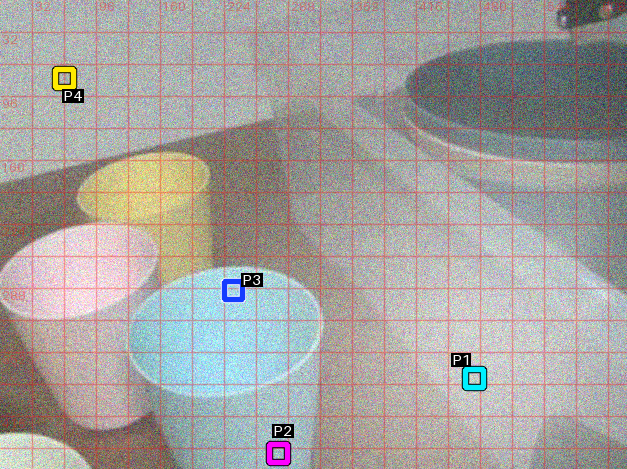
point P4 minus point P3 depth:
0.248 meters
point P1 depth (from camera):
0.280 meters
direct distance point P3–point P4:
0.341 meters
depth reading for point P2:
0.259 meters
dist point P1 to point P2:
0.084 meters
